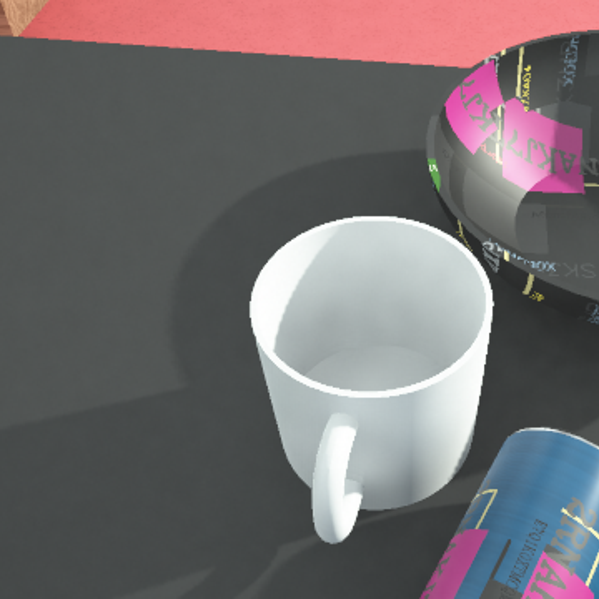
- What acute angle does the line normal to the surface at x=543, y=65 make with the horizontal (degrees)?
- 23°.
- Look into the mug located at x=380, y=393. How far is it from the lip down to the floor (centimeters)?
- 7.4 cm.
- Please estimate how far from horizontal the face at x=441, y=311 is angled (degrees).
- 88°.
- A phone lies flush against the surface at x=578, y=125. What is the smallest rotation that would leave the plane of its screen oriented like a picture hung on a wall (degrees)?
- 50°.
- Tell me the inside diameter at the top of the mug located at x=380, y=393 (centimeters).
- 8.0 cm.
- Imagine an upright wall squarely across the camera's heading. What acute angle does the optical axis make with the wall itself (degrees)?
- 42°.
